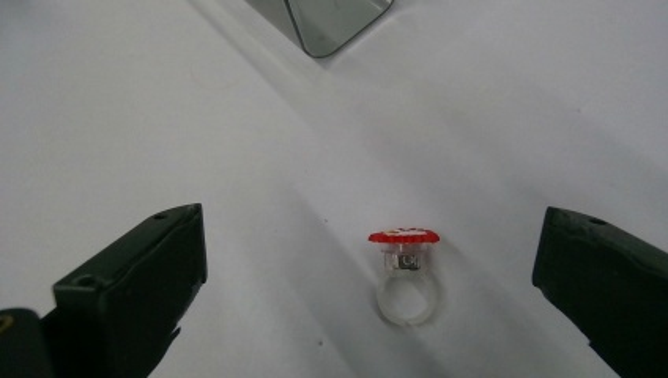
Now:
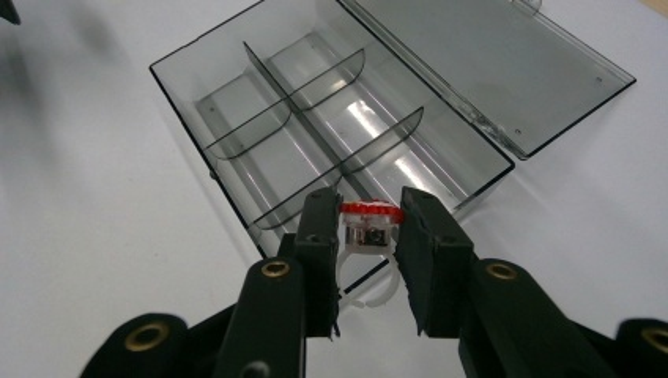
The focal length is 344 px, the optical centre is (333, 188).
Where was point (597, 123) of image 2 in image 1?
out of view
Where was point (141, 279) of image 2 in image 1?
[117, 78]
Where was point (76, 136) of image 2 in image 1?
out of view
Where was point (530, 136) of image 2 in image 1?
out of view
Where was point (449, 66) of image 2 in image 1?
out of view
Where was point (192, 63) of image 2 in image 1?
out of view
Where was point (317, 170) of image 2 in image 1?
out of view
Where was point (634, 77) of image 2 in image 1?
out of view
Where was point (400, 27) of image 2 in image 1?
out of view
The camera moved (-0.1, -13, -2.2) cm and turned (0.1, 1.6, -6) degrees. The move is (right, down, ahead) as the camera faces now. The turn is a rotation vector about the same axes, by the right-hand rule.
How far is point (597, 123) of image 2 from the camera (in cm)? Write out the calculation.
Match in image 1: out of view, so can't triangulate
Depth by eye ~ 21.1 cm
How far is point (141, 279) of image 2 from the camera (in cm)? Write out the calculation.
Match in image 1: (117, 78)
Lens distortion: small
Corrected for the turn = (117, 78) rotated by (-0.1, -1.6, 6) degrees = (117, 54)
Shift in y = 54 - 279 = -225 px
Pixels from centre = 54 - 188 = -134 px
Depth = (focal length * move down - pixels from centre * move ahead) / shift = (344 * (-13) - (-134) * (-2.2)) / (-225) = (-4472 - 294.8) / (-225) = -4766.8 / (-225) = 21.2 cm
